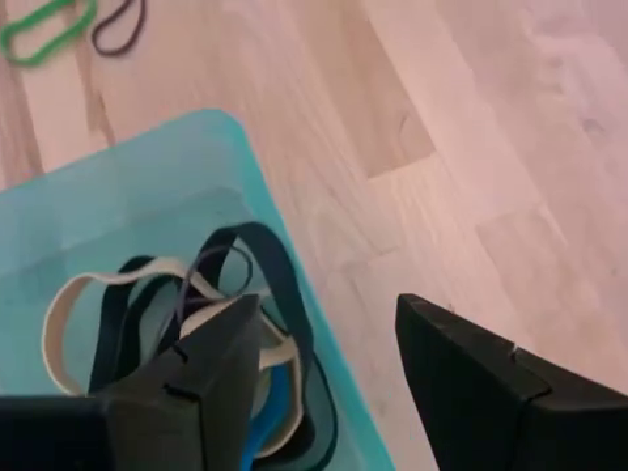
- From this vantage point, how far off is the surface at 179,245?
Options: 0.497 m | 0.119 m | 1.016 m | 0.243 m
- 0.243 m
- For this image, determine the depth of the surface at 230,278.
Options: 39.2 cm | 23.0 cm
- 23.0 cm
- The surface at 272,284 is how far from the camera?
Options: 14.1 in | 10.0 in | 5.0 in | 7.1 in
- 7.1 in
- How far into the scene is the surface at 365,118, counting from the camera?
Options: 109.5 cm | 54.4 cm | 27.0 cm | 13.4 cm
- 27.0 cm
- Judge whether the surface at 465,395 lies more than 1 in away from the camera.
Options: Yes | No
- Yes
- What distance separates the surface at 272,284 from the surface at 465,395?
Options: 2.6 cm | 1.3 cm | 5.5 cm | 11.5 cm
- 11.5 cm
